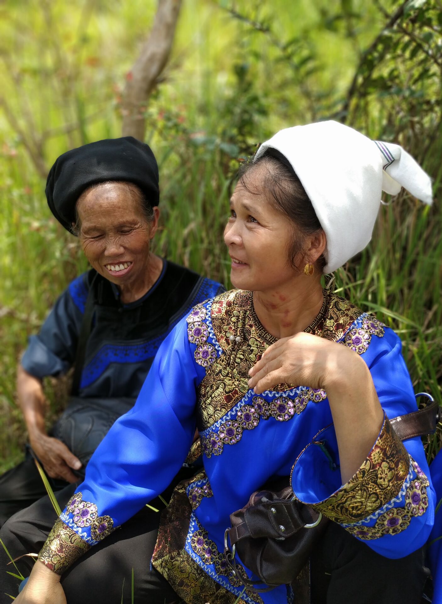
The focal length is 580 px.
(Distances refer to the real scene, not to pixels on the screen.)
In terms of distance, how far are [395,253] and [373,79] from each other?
3.29 feet

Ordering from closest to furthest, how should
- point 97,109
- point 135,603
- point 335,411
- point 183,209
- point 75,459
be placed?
point 335,411 < point 135,603 < point 75,459 < point 183,209 < point 97,109

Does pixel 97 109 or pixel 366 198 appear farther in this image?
pixel 97 109

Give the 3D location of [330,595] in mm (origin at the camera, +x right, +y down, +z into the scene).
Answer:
(317, 845, 1684)

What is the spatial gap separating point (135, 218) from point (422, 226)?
148 cm

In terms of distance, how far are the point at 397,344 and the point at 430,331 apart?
0.91 metres

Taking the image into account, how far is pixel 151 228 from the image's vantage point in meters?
2.33

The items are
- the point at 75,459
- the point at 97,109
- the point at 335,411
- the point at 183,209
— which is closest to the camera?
the point at 335,411

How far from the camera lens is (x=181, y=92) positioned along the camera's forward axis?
455 cm

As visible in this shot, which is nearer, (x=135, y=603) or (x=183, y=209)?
(x=135, y=603)

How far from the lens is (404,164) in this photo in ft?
5.89

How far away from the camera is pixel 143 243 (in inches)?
89.4

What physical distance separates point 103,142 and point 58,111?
3.85m

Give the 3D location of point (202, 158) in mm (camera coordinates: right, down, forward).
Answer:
(-102, -793, 3232)

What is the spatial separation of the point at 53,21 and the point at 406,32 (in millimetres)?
4648

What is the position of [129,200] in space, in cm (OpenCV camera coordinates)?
(-34, -38, 218)

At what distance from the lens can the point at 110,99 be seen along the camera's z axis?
5531 mm

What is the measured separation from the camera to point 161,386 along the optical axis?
6.24 feet

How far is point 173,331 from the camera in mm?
1985

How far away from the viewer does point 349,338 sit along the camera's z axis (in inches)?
69.6

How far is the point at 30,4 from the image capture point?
699 centimetres

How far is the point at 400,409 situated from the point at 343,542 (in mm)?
417

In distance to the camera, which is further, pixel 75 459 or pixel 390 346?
pixel 75 459
